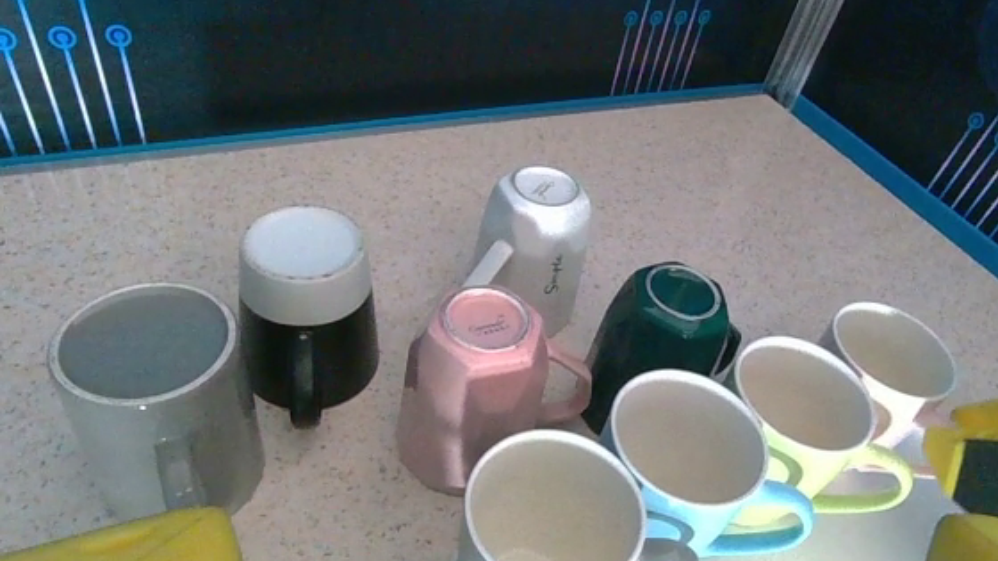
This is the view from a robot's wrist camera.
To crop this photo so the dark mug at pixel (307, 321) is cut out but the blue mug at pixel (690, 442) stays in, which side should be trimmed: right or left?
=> Left.
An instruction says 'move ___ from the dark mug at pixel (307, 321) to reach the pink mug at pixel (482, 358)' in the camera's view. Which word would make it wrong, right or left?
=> Left.
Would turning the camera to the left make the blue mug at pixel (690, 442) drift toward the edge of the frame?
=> Yes.
